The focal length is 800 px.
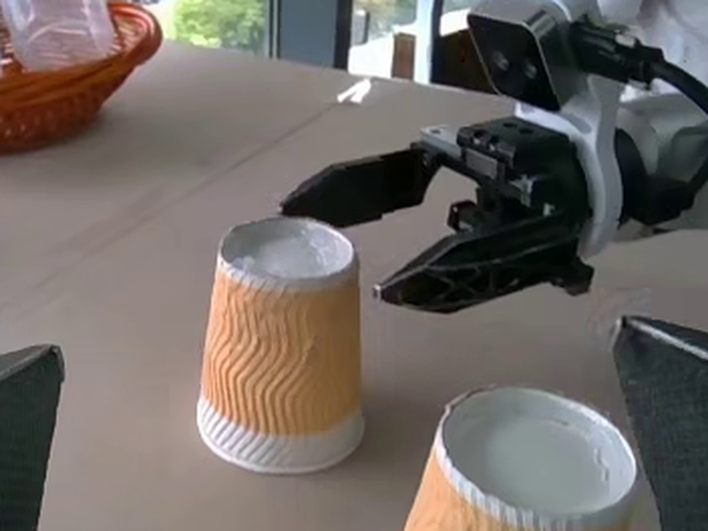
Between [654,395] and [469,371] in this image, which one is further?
[469,371]

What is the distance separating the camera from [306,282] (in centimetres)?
28.9

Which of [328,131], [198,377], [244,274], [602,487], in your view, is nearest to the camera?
[602,487]

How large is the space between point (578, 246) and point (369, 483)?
0.12 metres

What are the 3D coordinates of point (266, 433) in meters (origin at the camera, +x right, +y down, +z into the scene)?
(-0.035, 0.067, 0.310)

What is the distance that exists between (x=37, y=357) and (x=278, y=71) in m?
0.77

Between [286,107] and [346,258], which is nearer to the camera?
[346,258]

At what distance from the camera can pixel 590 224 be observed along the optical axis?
32.1 centimetres

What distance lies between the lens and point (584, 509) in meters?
0.20

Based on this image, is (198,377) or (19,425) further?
(198,377)

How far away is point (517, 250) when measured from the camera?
1.031ft

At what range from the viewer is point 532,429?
0.749 ft

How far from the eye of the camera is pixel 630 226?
0.35 meters

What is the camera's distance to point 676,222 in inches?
13.96

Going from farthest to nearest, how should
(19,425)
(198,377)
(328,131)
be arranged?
1. (328,131)
2. (198,377)
3. (19,425)

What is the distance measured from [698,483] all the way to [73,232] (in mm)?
445

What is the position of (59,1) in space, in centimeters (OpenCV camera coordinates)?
(-22.2, -20.0, 59.0)

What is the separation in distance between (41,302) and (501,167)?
0.803 feet

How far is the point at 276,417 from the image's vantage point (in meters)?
0.31

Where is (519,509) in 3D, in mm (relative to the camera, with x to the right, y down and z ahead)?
(42, 62, 201)

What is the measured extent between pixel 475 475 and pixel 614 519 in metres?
0.04

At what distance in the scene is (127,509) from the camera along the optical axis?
28.9cm

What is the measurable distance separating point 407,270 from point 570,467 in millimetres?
112
